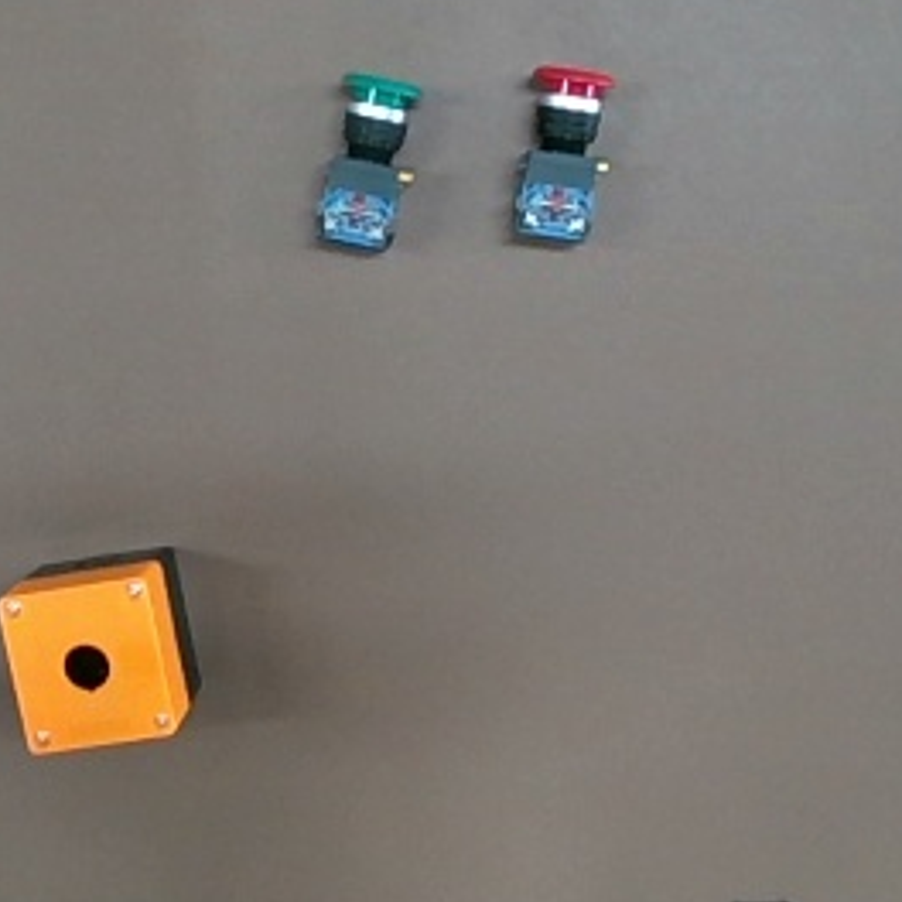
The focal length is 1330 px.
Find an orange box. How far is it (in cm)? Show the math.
Position in the image: (97, 640)
Edges: (81, 563), (117, 744)
Size in pixels = sqrt((117 - 81)^2 + (744 - 563)^2) = 185 px
Physical size ≈ 8.7 cm
Depth = focal length * physical size / size in pixels = 1330 * 8.7 / 185 = 62.5 cm
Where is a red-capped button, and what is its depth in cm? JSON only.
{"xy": [575, 83], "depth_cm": 60.2}
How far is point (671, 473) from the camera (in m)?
0.656
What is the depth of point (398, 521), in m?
0.664
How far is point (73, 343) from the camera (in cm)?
65.3
